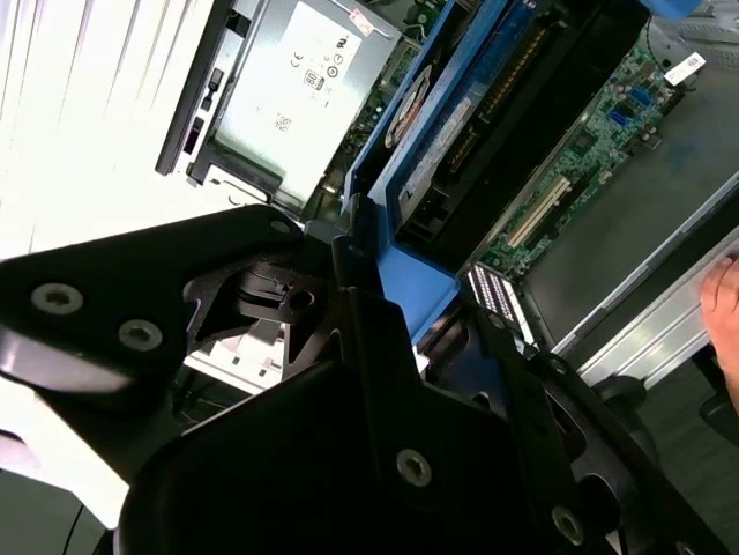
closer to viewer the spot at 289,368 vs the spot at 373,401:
The spot at 373,401.
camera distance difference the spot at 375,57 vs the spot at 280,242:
17.4 cm.
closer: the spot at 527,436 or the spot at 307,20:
The spot at 527,436.
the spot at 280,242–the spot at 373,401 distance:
4.7 cm.
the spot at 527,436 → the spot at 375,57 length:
25.5 cm.
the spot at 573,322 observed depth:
37.5 cm.
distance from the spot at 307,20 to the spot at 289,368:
23.8 cm.
